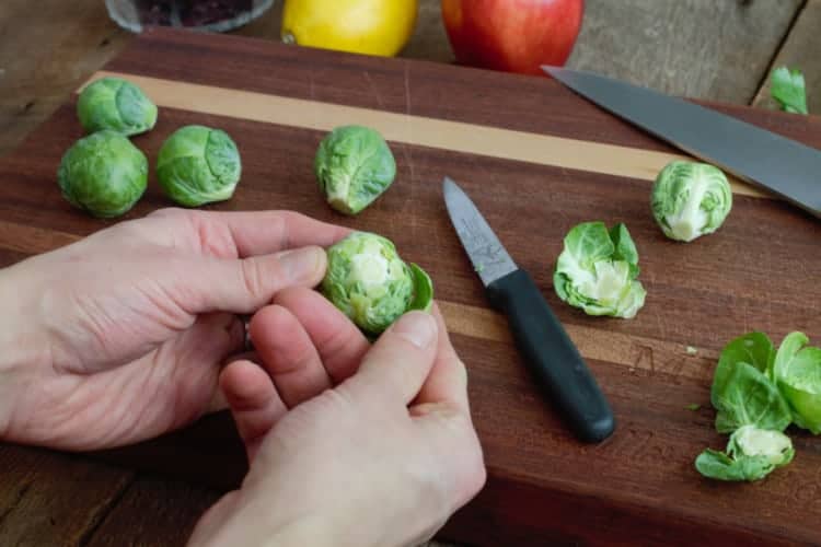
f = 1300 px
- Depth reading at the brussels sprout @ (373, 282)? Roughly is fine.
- 0.60m.
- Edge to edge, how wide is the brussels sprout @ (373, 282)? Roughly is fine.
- 0.04m.
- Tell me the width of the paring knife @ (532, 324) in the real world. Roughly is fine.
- 0.02m.
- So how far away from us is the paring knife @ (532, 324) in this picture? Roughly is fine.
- 0.61m.
